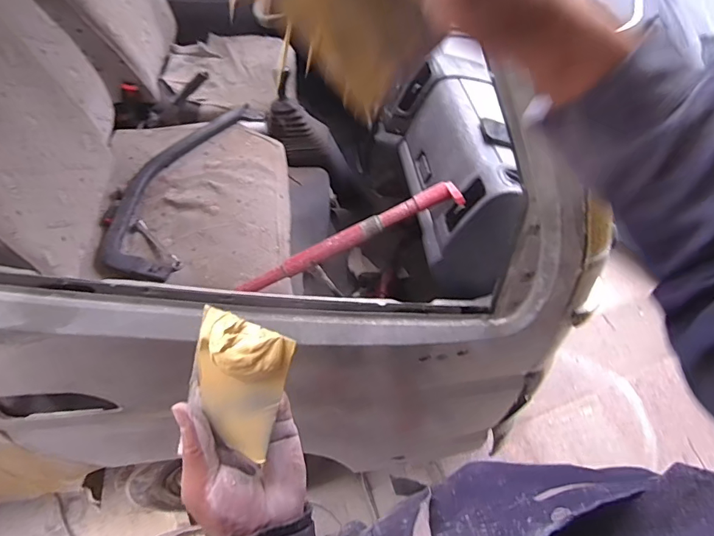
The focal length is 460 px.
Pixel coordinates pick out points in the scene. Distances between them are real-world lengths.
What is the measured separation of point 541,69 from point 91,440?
49.20 inches

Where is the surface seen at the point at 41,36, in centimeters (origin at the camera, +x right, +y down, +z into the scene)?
(-72.0, -52.9, 104.8)

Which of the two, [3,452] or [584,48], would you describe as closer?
[584,48]

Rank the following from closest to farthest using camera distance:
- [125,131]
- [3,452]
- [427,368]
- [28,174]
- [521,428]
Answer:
[28,174], [3,452], [125,131], [427,368], [521,428]

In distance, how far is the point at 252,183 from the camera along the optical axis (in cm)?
123.0

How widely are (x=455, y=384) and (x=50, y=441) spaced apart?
1270 millimetres

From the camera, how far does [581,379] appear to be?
6.849 ft

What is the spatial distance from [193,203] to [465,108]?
2.381ft

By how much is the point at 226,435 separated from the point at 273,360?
92mm

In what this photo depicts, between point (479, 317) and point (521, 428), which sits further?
point (521, 428)

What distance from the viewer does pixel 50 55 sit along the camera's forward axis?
1.070 meters

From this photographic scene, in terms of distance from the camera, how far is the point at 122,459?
46.57 inches

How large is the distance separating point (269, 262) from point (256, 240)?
0.084 meters

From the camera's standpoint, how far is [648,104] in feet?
0.940

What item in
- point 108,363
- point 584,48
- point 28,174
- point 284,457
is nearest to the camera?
point 584,48

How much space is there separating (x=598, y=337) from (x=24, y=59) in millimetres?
2254

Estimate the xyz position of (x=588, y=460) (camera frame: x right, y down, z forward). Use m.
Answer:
(0.981, 0.814, 1.942)

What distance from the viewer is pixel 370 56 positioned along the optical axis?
30.1cm

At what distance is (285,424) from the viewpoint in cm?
40.8

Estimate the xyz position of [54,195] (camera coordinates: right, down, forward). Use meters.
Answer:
(-0.633, -0.151, 0.960)

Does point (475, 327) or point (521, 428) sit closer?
point (475, 327)

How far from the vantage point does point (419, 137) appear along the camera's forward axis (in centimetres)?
109.3

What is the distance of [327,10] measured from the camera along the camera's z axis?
0.272 metres
